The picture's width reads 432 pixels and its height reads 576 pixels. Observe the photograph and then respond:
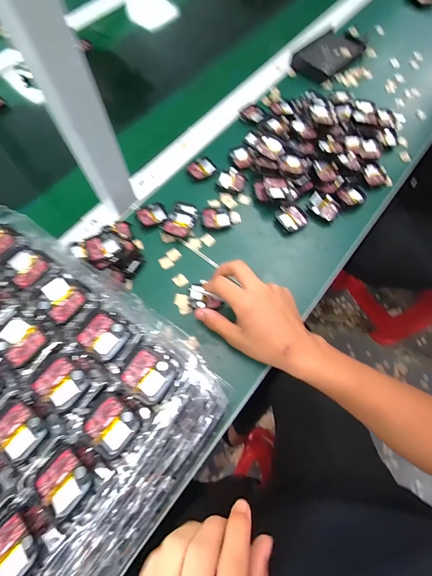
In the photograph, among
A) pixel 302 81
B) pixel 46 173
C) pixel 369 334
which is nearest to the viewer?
pixel 302 81

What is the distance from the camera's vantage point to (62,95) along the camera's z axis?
263 mm

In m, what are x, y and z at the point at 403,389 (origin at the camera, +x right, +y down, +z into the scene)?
(0.215, 0.117, 0.324)

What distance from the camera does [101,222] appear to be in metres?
0.419

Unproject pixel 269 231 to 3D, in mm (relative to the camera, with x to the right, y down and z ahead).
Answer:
(80, -85, 423)

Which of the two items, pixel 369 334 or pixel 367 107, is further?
pixel 369 334

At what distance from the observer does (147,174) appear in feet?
1.501

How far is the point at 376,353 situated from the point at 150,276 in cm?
104.6

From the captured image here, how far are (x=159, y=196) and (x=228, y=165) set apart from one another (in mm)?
122

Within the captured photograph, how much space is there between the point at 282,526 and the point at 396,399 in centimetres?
23.2

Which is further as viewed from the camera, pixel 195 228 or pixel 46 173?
pixel 46 173

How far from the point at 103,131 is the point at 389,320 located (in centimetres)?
115.6

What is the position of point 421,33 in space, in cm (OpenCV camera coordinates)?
(46.6, -57.6, 64.0)

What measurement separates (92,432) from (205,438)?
0.117 metres

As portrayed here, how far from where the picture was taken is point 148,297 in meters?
0.379

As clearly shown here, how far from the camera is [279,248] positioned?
419 millimetres

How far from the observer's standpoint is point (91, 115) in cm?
29.2

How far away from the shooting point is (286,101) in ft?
1.628

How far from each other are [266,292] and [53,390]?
0.227 meters

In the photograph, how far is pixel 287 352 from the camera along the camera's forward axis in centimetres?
31.0

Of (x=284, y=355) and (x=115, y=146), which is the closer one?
(x=284, y=355)

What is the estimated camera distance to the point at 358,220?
0.429 m

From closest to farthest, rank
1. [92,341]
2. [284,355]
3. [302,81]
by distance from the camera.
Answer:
[92,341]
[284,355]
[302,81]
